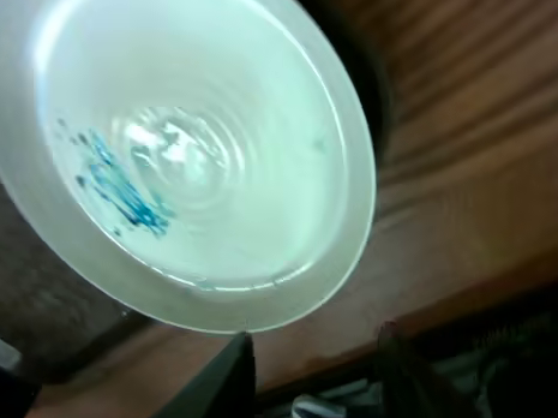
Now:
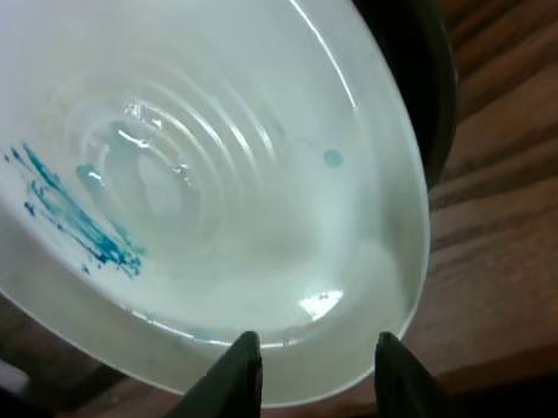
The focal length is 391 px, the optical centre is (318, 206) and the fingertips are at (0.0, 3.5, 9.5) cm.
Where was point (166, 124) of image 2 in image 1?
[207, 120]
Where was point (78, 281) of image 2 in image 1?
[109, 242]
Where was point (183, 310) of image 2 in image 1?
[194, 266]
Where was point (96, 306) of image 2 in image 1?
[122, 263]
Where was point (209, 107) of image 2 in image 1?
[239, 110]
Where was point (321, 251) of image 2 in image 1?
[306, 214]
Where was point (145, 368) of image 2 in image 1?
[164, 312]
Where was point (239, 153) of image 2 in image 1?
[258, 141]
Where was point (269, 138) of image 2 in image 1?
[278, 130]
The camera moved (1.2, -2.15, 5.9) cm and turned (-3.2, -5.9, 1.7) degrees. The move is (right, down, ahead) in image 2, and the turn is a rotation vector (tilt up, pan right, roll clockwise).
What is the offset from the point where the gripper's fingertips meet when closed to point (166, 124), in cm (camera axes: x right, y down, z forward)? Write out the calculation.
Same point in image 1: (207, 120)
Lens distortion: small
Without the rotation = (207, 120) rotated by (3.2, 5.9, -1.7) degrees = (245, 102)
Disparity in x = 245 - 166 = 79 px
Pixels from centre = 245 - 318 = -73 px
Depth = (focal length * move right - pixels from centre * move ahead) / disparity = (391 * 1.2 - (-73) * 5.9) / 79 = (469.2 - (-430.7)) / 79 = 899.9 / 79 = 11.4 cm
Right of the camera = (x - centre x) * depth / focal length = (166 - 318) * 11.4 / 391 = -4.4 cm
Down from the camera = (y - centre y) * depth / focal length = (124 - 206) * 11.4 / 391 = -2.4 cm
From the fingertips = (right, down, depth) - fingertips = (-4.4, -2.4, 11.4) - (0.0, 3.5, 9.5) = (-4.4, -5.9, 1.9) cm
Between the fingers? no
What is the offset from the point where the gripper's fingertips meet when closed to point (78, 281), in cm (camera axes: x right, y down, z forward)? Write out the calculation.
Same point in image 1: (109, 242)
Lens distortion: small
Without the rotation = (109, 242) rotated by (3.2, 5.9, -1.7) degrees = (160, 224)
Disparity in x = 160 - 78 = 82 px
Pixels from centre = 160 - 318 = -158 px
Depth = (focal length * move right - pixels from centre * move ahead) / disparity = (391 * 1.2 - (-158) * 5.9) / 82 = (469.2 - (-932.2)) / 82 = 1401.4 / 82 = 17.1 cm
Right of the camera = (x - centre x) * depth / focal length = (78 - 318) * 17.1 / 391 = -10.5 cm
Down from the camera = (y - centre y) * depth / focal length = (281 - 206) * 17.1 / 391 = 3.3 cm
From the fingertips = (right, down, depth) - fingertips = (-10.5, 3.3, 17.1) - (0.0, 3.5, 9.5) = (-10.5, -0.2, 7.6) cm
Between the fingers? no
